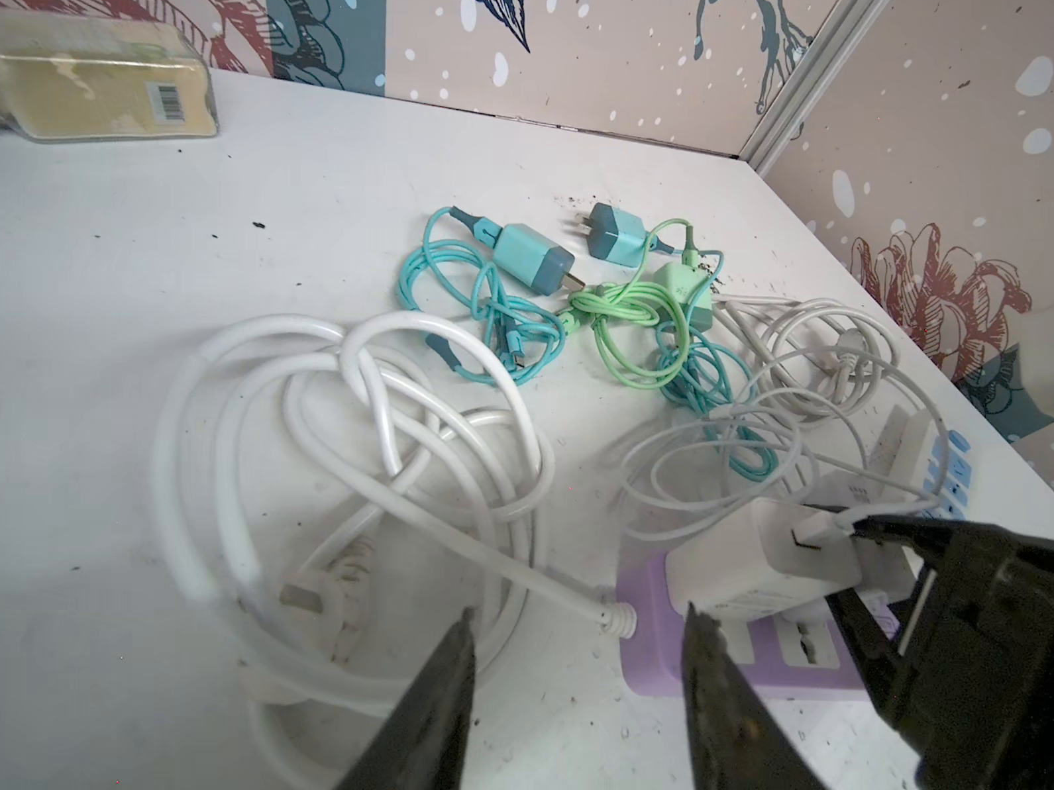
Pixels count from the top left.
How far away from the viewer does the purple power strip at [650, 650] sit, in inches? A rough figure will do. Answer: Roughly 7 in.
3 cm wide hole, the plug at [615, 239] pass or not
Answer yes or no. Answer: no
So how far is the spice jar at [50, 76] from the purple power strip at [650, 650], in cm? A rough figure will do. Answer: ~37 cm
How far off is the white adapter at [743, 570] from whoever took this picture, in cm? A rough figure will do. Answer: Roughly 15 cm.
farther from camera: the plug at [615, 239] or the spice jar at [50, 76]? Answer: The plug is the more distant one.
